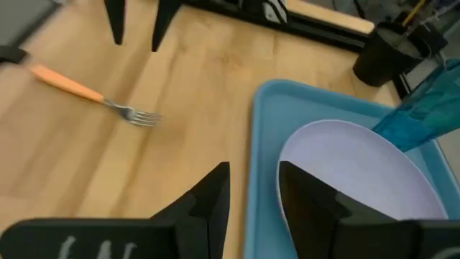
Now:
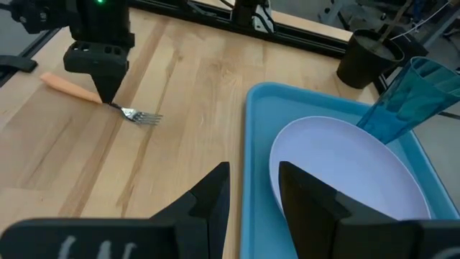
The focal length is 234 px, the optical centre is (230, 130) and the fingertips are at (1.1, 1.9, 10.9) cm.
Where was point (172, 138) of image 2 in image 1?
[172, 140]
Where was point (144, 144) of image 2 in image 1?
[143, 147]
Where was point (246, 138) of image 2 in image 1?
[253, 142]
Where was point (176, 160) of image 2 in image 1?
[177, 163]
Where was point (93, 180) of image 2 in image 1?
[87, 186]
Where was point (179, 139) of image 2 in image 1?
[180, 141]
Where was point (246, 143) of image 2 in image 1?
[253, 147]
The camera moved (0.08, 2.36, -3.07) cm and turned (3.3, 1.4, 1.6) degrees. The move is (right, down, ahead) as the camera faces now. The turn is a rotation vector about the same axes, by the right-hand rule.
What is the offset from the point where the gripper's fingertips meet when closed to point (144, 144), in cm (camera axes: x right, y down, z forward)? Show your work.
In image 1: (143, 147)
Lens distortion: small
With the camera's turn undone = (143, 147) rotated by (-3.3, -1.4, -1.6) degrees = (137, 163)
Parallax in y = 163 − 144 = 19 px
Pixels from centre = 163 − 130 = 33 px
Depth = (focal length × move down − pixels from centre × move ahead) / parallax = (234 × 2.36 − 33 × (-3.07)) / 19 = (552.24 − (-101.31)) / 19 = 653.55 / 19 = 34.4 cm
Right of the camera ≈ -12.7 cm
Down from the camera ≈ 2.2 cm
From the fingertips = (right, down, depth) − fingertips = (-12.7, 2.2, 34.4) − (1.1, 1.9, 10.9) = (-13.8, 0.3, 23.5) cm
Between the fingers? no
